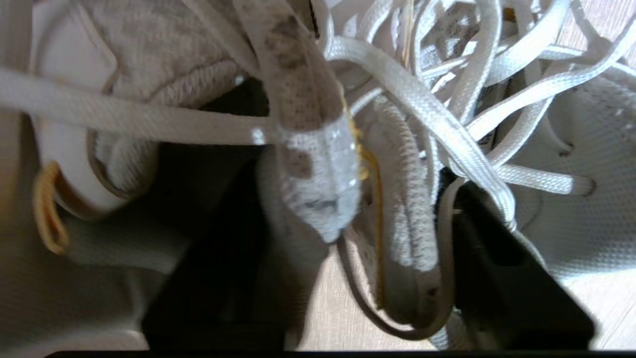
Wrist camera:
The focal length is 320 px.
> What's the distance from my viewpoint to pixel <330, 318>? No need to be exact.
Approximately 27 centimetres.
